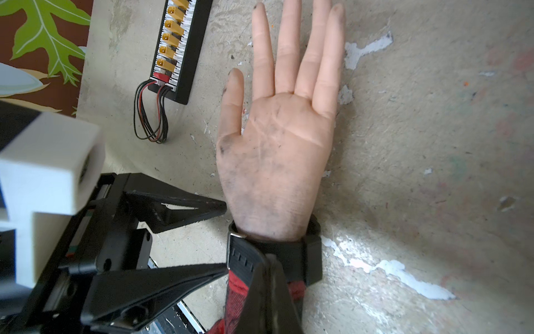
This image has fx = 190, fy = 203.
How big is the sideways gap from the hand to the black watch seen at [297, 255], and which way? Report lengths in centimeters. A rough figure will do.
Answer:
Right by 2 centimeters.
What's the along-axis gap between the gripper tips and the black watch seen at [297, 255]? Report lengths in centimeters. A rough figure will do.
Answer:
Around 2 centimeters.
